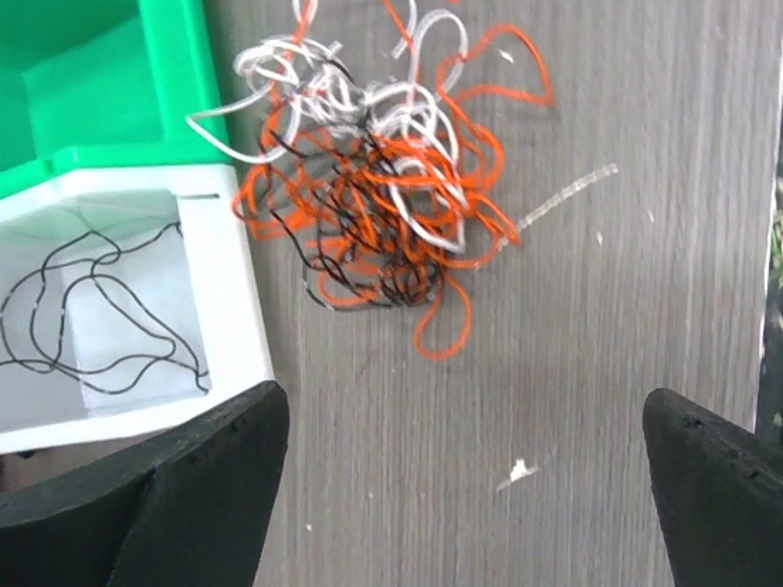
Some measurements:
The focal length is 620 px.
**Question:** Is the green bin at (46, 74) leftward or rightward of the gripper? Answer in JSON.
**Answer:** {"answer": "left"}

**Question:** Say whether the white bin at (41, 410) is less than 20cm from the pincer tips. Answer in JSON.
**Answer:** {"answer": false}

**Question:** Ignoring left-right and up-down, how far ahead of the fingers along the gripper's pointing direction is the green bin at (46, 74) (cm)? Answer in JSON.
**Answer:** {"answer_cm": 28}

